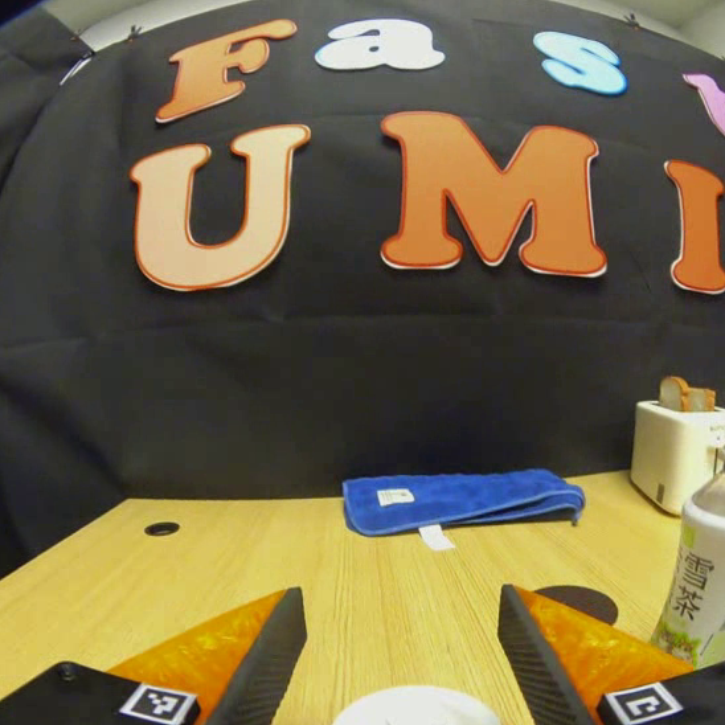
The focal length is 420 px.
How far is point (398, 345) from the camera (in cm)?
62.9
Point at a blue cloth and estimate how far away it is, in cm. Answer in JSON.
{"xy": [458, 498], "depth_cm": 59.9}
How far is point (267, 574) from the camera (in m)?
0.44
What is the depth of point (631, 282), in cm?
58.8
